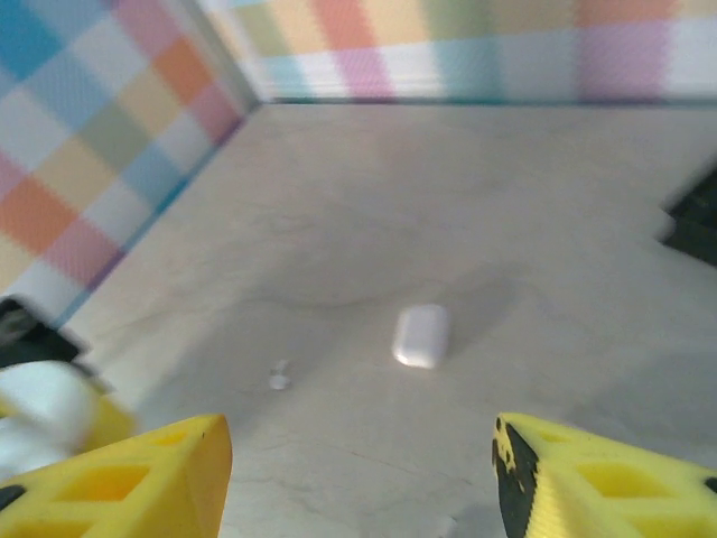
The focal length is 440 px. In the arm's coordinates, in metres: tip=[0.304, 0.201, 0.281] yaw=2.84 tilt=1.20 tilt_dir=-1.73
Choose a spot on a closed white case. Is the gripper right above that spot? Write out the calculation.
Closed white case: pixel (422, 334)
Going straight down, the gripper lands: below the picture
Error right in the picture ~ -0.030 m
Error up in the picture ~ 0.177 m
Picture right, in the arm's axes = (cos(yaw), sin(yaw)) = (cos(2.84), sin(2.84)) = (-0.955, 0.297)
Picture up, in the arm's axes = (-sin(yaw), cos(yaw)) = (-0.297, -0.955)
Move = error right * picture right + error up * picture up = -0.030 * (-0.955, 0.297) + 0.177 * (-0.297, -0.955) = (-0.024, -0.178) m
New position = tip + move = (0.304, 0.201) + (-0.024, -0.178) = (0.280, 0.023) m
Length of the move = sqrt((-0.024)**2 + (-0.178)**2) = 0.180 m
Lined up (within 0.02 m)? 0.180 >= 0.02, so no
